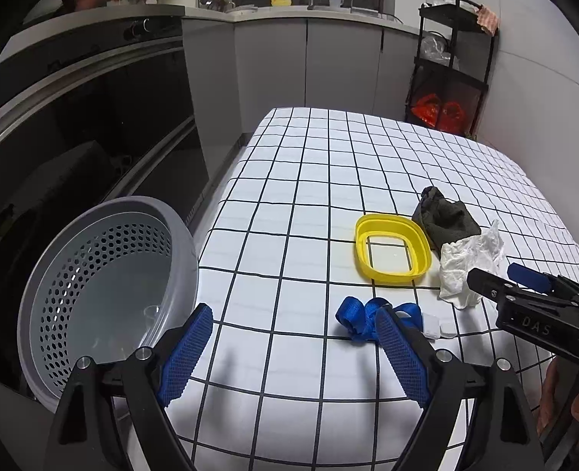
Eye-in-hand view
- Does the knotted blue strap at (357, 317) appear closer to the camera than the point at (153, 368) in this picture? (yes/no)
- no
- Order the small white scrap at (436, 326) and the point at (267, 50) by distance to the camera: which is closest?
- the small white scrap at (436, 326)
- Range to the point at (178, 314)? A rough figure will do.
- 15 centimeters
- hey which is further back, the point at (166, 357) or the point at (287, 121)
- the point at (287, 121)
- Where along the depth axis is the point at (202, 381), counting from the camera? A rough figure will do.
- 13 centimeters
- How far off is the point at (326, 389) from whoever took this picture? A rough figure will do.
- 13 centimeters
